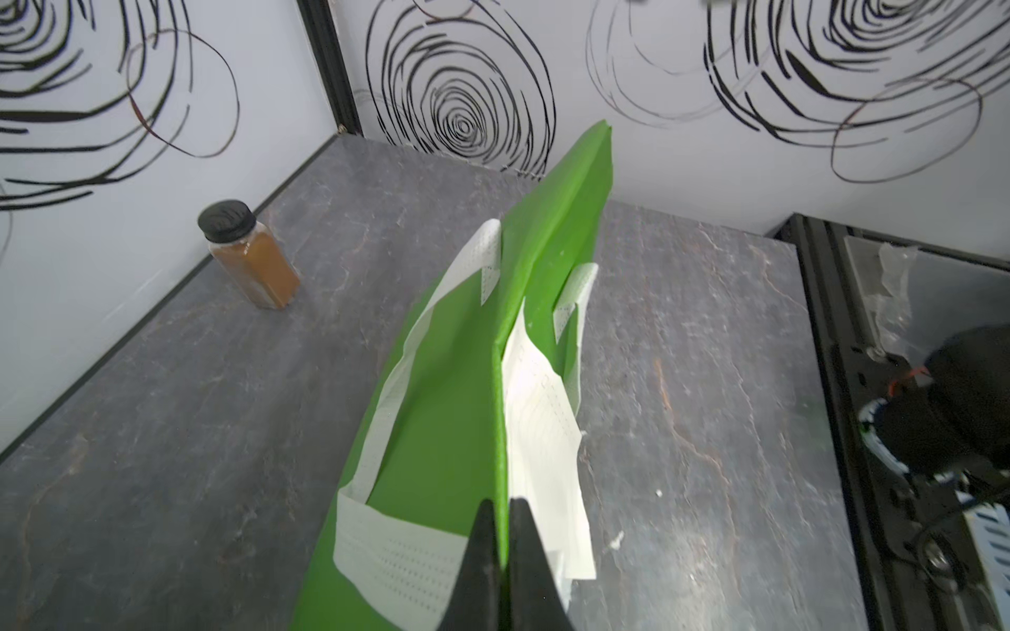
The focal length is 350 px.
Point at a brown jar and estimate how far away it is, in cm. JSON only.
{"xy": [243, 246], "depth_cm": 33.0}
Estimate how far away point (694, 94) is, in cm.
44.4
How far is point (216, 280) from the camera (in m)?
0.414
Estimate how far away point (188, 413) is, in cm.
33.1
